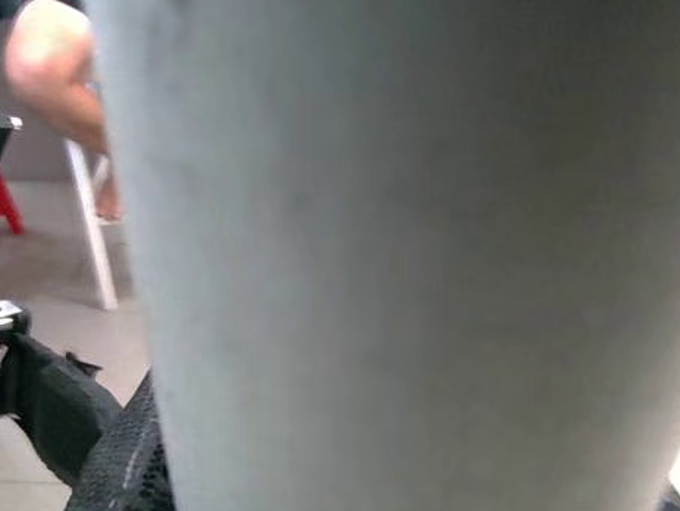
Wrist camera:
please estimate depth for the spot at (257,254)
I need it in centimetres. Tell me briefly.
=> Maybe 4.5 centimetres.
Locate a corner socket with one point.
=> I don't see a corner socket.
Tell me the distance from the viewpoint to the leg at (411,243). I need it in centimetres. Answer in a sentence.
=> It's roughly 4.2 centimetres from the lens.
